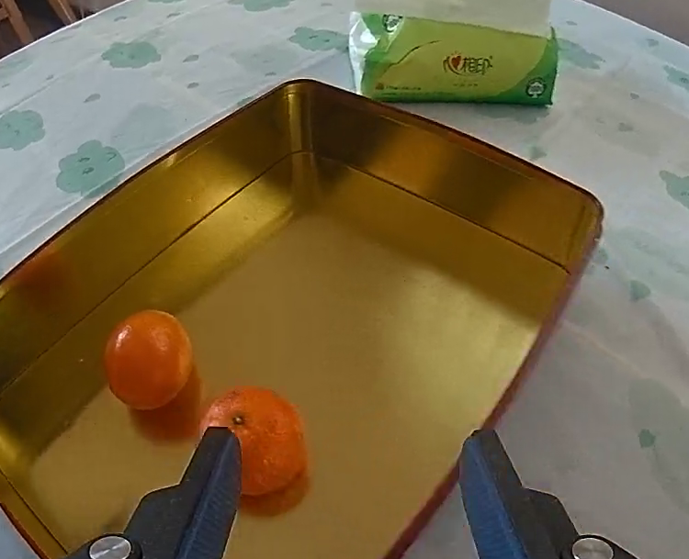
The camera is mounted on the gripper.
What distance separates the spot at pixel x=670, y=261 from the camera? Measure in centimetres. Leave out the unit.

26.9

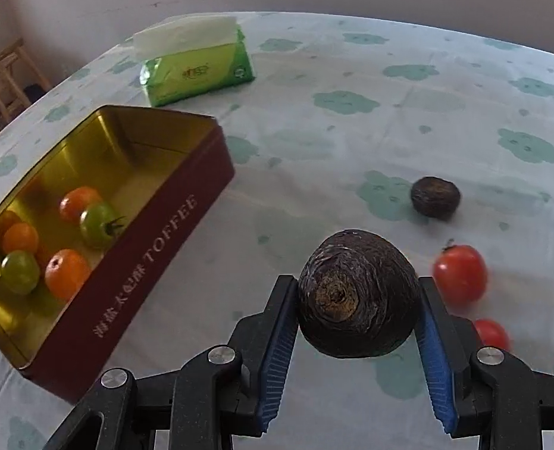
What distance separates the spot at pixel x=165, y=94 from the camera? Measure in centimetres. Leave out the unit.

41.1

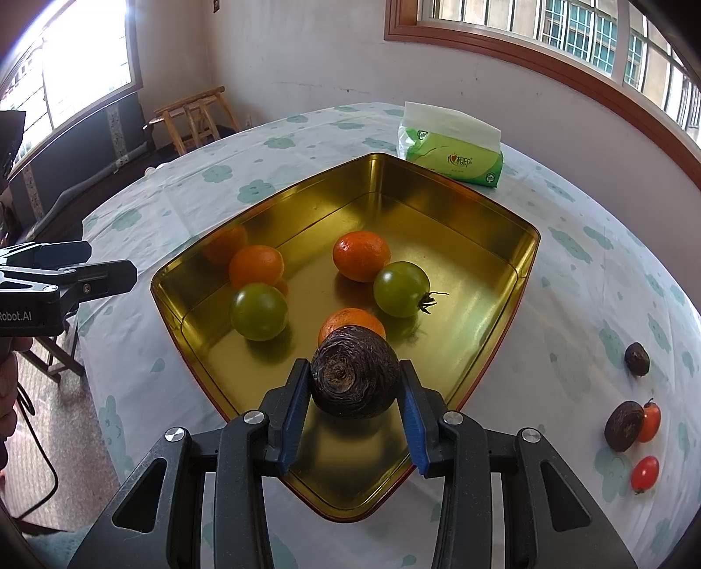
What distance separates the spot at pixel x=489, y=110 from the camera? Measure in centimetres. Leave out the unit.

57.9

